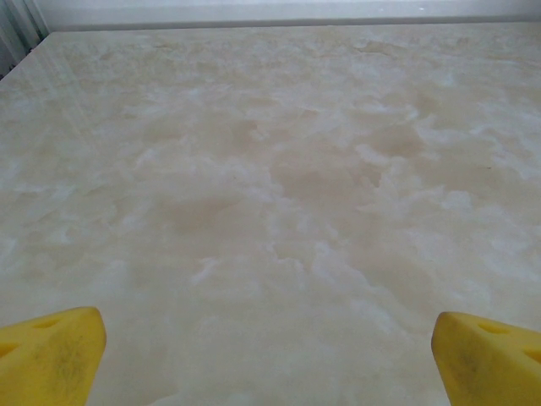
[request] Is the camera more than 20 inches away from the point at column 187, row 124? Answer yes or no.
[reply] No
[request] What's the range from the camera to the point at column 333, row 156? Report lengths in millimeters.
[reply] About 228 millimeters from the camera.
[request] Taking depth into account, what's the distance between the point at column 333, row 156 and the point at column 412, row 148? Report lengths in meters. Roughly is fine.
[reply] I'd say 0.06 meters.
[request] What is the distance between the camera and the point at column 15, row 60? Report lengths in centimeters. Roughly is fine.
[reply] It's 36 centimeters away.
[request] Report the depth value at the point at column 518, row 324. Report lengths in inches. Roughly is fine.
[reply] 6 inches.
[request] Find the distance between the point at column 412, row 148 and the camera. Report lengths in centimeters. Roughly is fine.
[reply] That's 23 centimeters.
